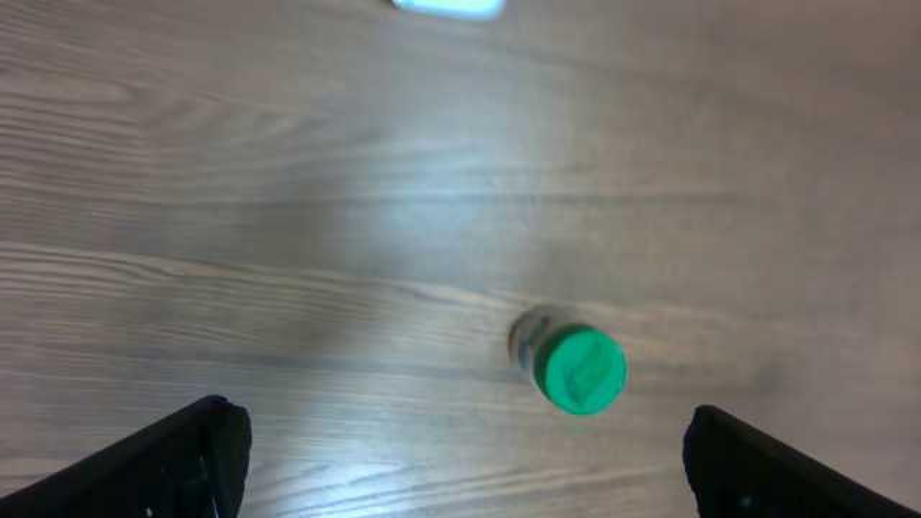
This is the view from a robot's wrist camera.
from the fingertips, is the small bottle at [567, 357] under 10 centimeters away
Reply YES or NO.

NO

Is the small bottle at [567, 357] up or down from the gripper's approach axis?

down

